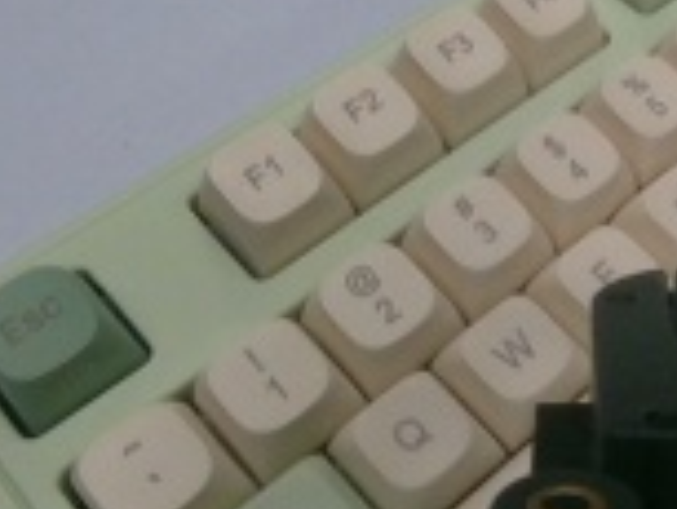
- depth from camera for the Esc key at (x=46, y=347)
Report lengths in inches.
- ~5.6 in
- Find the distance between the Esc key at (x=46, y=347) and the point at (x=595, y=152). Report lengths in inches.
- ~3.3 in
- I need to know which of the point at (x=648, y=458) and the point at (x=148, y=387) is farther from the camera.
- The point at (x=148, y=387)
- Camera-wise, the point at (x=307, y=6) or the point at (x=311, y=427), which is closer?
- The point at (x=311, y=427)
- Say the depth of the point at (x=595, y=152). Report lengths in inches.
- ~5.9 in
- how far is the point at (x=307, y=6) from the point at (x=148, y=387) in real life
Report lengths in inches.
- ~4.5 in
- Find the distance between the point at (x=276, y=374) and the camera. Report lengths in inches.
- ~5.4 in
